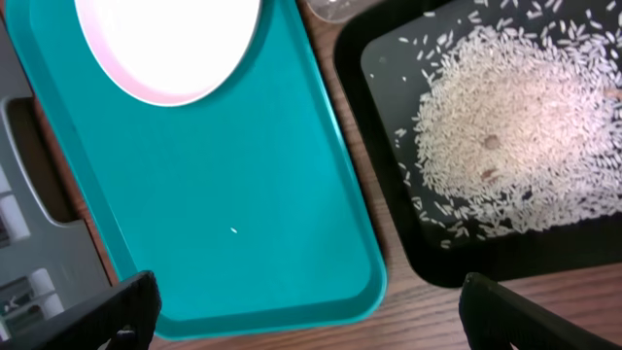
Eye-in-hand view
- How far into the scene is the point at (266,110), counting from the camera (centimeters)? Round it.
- It's roughly 27 centimeters from the lens.
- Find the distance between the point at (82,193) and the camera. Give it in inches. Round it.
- About 14 inches.
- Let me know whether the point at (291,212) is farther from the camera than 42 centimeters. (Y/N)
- N
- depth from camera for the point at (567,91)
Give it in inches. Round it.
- Roughly 8 inches from the viewpoint.
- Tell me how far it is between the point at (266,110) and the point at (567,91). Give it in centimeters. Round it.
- The distance is about 21 centimeters.
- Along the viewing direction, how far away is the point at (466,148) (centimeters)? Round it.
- Its depth is about 22 centimeters.
